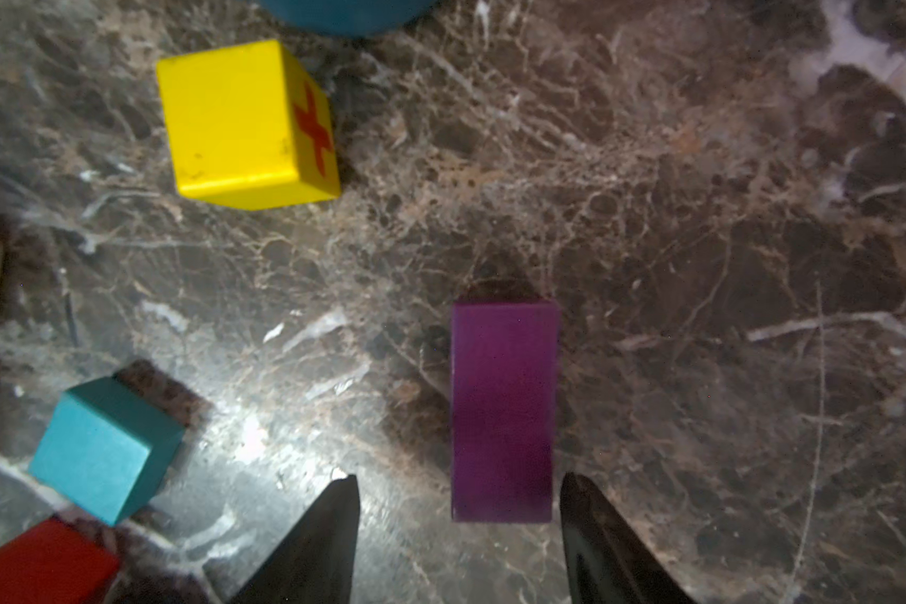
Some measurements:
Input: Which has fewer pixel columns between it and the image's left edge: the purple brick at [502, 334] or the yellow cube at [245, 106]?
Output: the yellow cube
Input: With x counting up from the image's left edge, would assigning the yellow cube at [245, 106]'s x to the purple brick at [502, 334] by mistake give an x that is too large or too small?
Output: too small
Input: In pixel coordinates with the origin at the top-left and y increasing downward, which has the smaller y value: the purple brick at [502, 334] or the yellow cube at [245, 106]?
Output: the yellow cube
